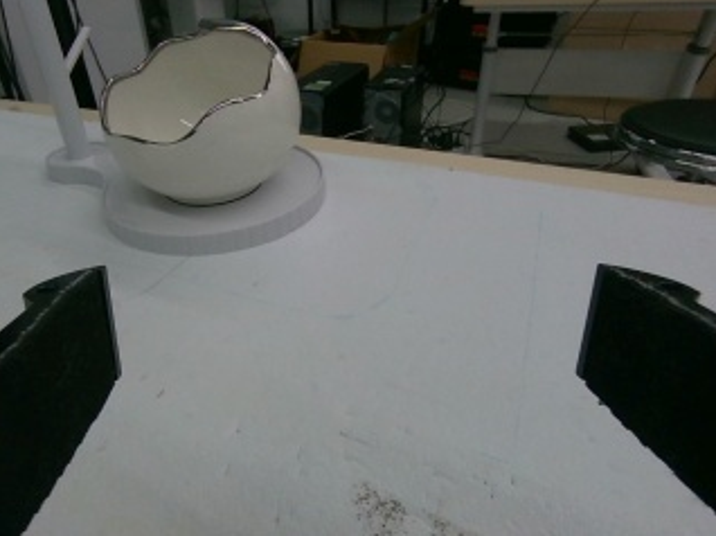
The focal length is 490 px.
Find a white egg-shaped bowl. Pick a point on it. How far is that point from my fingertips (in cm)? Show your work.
Where the fingertips would meet: at (333, 293), depth ≈ 11.2 cm
White egg-shaped bowl: at (226, 70), depth ≈ 36.0 cm
Forward = object depth - fingertip depth = 36.0 - 11.2 = 24.8 cm
Right of the fingertips ≈ -5.9 cm
Down from the fingertips ≈ -14.9 cm
Total distance = sqrt(forward^2 + right^2 + down^2) = sqrt(24.8^2 + (-5.9)^2 + (-14.9)^2) = 29.5 cm
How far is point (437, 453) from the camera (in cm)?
19.0
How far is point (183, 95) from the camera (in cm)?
37.3
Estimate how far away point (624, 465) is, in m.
0.18
